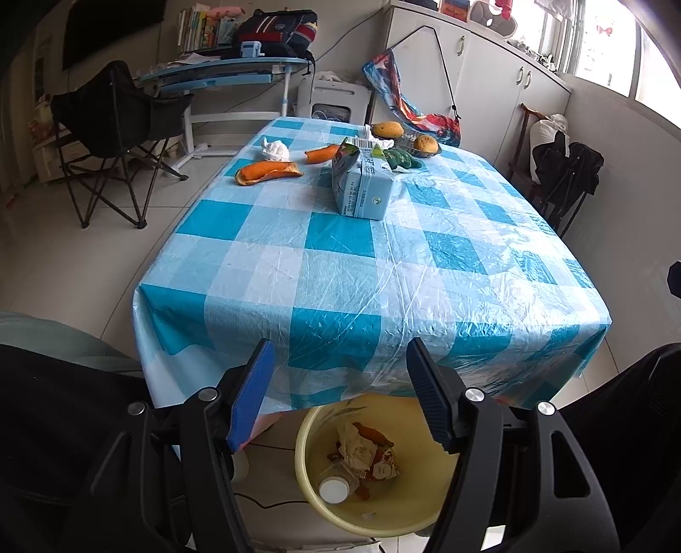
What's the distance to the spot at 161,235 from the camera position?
80.1 centimetres.
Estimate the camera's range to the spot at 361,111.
113.1 centimetres.
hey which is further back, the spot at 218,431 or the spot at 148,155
The spot at 148,155.
